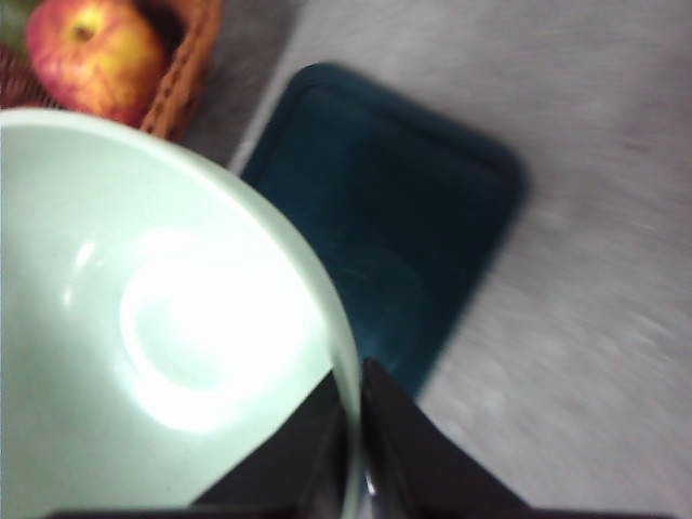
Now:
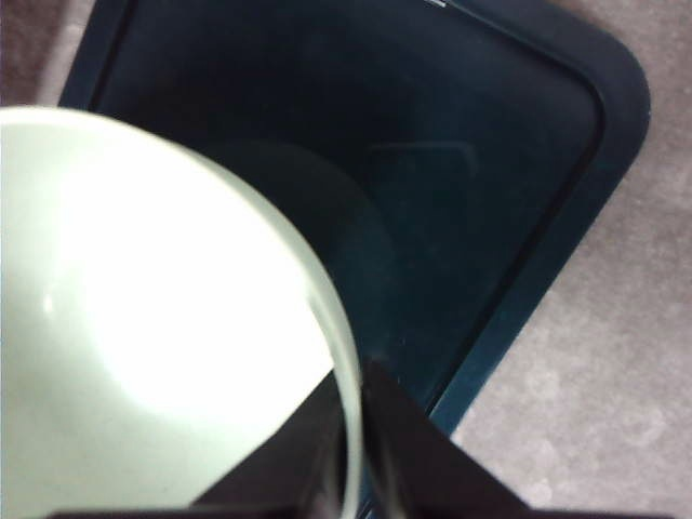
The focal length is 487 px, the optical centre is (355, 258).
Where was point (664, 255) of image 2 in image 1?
[550, 256]
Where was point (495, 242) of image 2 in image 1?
[460, 249]
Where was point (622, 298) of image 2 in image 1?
[530, 280]
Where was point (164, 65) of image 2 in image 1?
[292, 161]
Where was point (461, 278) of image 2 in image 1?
[442, 268]
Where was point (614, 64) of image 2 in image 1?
[512, 160]
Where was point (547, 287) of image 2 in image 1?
[488, 272]
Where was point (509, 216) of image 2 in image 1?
[467, 235]
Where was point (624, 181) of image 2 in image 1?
[525, 218]
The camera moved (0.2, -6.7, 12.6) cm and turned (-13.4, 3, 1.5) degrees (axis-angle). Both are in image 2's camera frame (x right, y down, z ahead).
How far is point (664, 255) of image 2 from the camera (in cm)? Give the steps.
Match in image 1: (550, 256)
Lens distortion: small
Corrected for the turn = (550, 256) rotated by (13.4, -3, -1.5) degrees = (525, 136)
Parallax in x = 525 - 664 = -139 px
Pixels from centre = 525 - 355 = 170 px
Depth = (focal length * move right - pixels from centre * move ahead) / parallax = (487 * 0.2 - 170 * 12.6) / (-139) = (97.4 - 2142) / (-139) = -2044.6 / (-139) = 14.7 cm
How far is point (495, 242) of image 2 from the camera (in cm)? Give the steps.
Match in image 1: (460, 249)
Lens distortion: small
Corrected for the turn = (460, 249) rotated by (13.4, -3, -1.5) degrees = (435, 131)
Parallax in y = 131 - 242 = -111 px
Pixels from centre = 131 - 258 = -127 px
Depth = (focal length * move down - pixels from centre * move ahead) / parallax = (487 * (-6.7) - (-127) * 12.6) / (-111) = (-3262.9 - (-1600.2)) / (-111) = -1662.7 / (-111) = 15.0 cm
